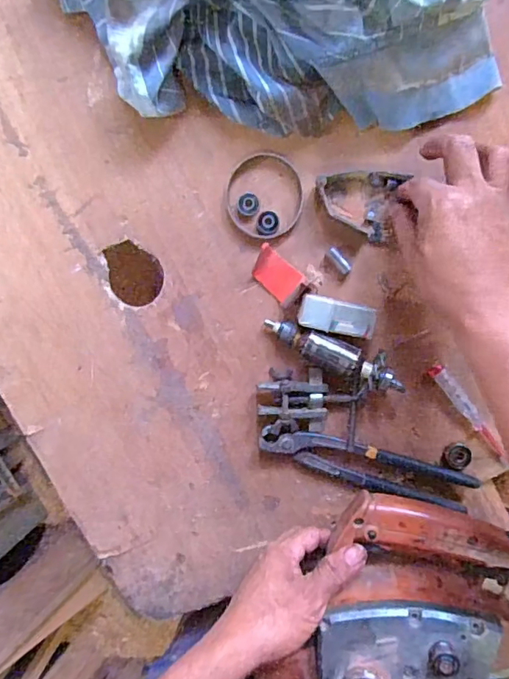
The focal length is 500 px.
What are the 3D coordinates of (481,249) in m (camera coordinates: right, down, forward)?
(0.171, -0.068, 0.379)

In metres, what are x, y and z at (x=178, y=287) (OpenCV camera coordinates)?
(-0.075, -0.051, 0.497)

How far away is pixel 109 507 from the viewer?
0.53 meters

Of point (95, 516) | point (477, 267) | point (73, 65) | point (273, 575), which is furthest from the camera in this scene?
point (95, 516)

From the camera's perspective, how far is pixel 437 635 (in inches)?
15.56

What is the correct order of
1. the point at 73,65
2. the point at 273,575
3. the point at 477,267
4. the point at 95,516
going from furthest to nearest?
the point at 95,516
the point at 73,65
the point at 273,575
the point at 477,267

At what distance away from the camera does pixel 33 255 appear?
1.646ft

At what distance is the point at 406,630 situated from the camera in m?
0.40

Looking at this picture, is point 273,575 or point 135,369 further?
point 135,369

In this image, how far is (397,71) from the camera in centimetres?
41.9

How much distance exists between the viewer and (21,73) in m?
0.48

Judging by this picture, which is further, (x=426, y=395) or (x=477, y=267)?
(x=426, y=395)

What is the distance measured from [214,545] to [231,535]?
0.02m

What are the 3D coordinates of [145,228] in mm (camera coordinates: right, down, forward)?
(-107, -108, 491)

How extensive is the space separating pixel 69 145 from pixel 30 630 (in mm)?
1216

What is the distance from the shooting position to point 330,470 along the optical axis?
0.51 metres

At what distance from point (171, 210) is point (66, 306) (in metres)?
0.14

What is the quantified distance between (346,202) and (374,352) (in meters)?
0.15

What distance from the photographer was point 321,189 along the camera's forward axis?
0.46 metres

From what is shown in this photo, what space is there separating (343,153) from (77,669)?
150.4cm

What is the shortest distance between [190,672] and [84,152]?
0.45 metres

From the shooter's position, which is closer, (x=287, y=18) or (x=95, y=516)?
(x=287, y=18)

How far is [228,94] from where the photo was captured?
45.5 centimetres
